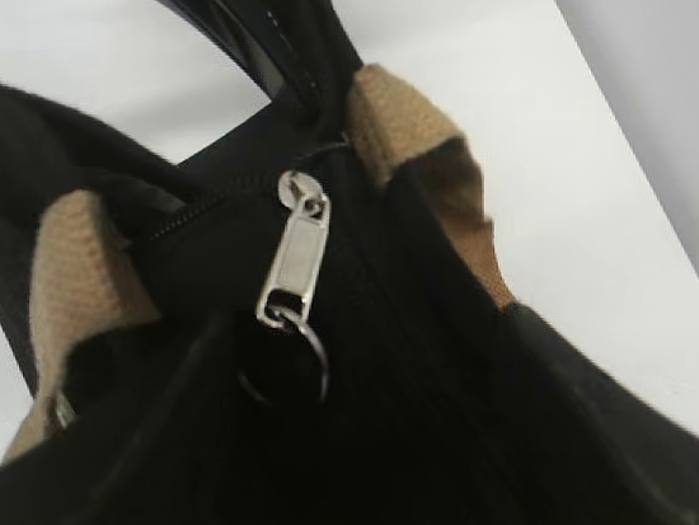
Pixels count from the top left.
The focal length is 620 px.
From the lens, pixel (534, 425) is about 100 mm away.
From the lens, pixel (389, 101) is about 149 mm away.
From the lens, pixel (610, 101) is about 394 mm away.
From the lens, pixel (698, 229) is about 374 mm away.
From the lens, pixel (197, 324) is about 112 mm away.
